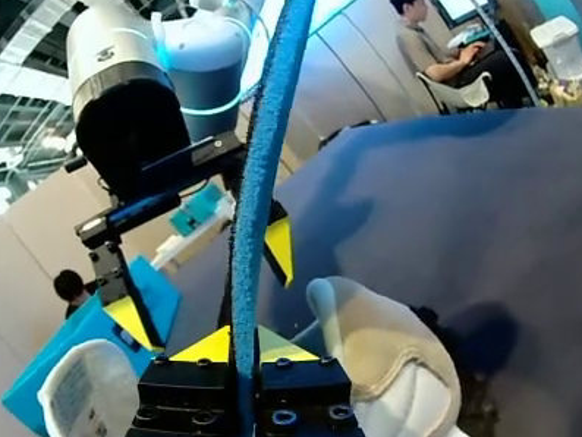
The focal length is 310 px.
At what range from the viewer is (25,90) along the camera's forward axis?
3254mm

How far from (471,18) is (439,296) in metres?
2.55

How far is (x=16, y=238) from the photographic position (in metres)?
1.74

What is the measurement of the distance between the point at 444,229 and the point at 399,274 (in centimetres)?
6.3

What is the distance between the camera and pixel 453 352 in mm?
168

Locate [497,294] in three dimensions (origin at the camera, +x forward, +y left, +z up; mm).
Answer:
(176, -146, -52)

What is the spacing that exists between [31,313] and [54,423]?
7.798 feet

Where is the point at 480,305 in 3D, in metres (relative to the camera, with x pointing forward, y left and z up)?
(0.181, -0.133, -0.060)

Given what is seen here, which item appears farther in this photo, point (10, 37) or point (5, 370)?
point (10, 37)

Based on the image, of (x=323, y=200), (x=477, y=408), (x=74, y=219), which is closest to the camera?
(x=477, y=408)

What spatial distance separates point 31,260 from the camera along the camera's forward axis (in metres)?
1.79

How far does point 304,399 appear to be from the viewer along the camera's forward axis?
7.3 cm

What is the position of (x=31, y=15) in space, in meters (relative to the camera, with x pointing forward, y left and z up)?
(2.217, 3.160, 2.610)

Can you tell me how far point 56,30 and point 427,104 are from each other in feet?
17.52

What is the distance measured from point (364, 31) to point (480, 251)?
207.7 centimetres

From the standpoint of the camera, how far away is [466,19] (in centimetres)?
177.2

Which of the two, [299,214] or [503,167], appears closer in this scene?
[503,167]

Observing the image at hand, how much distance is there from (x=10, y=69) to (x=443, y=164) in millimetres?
5088

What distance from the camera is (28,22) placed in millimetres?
2263

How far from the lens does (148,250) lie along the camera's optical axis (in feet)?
8.28

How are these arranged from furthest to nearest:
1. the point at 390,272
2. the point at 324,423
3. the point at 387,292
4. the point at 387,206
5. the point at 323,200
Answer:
1. the point at 323,200
2. the point at 387,206
3. the point at 390,272
4. the point at 387,292
5. the point at 324,423

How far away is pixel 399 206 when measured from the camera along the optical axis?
0.37 m

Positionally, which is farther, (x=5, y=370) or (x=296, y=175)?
(x=5, y=370)
